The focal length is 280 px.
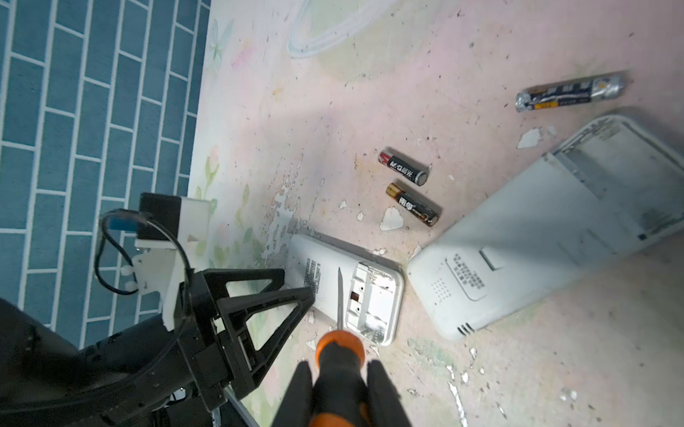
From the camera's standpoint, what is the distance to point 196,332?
0.187 m

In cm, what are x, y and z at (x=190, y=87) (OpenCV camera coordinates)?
(-32.5, -25.1, 58.8)

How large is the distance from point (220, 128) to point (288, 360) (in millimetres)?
358

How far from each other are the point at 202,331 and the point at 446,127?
0.219m

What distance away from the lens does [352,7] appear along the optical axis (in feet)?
0.892

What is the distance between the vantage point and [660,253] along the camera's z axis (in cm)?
12.6

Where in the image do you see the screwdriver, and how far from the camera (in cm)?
(338, 343), 9.6 cm

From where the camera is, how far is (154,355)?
0.604 feet

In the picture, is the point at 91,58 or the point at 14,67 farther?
the point at 91,58

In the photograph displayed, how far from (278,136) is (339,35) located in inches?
4.94

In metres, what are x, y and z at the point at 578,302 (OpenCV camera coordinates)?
(0.119, 0.042, 0.143)

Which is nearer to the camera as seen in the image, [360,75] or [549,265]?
[549,265]

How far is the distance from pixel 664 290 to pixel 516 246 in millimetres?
57

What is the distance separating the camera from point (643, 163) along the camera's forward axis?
12.8 cm

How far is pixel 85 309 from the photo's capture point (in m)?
0.501

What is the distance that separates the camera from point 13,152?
417 millimetres

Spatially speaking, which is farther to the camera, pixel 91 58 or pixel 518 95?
pixel 91 58

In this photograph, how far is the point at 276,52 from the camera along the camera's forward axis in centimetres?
36.1

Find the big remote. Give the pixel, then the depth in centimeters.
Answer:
[554, 232], 13.9 centimeters
